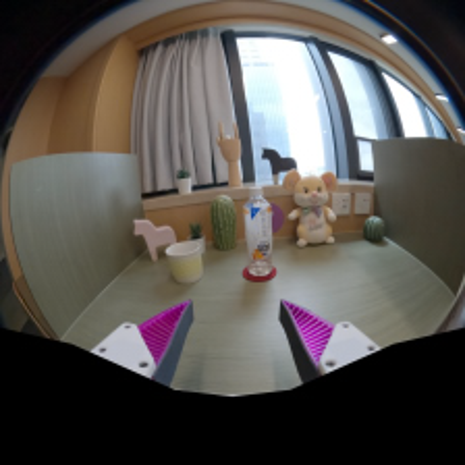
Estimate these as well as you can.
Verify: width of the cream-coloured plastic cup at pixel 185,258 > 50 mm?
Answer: yes
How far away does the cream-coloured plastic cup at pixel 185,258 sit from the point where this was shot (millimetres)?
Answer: 417
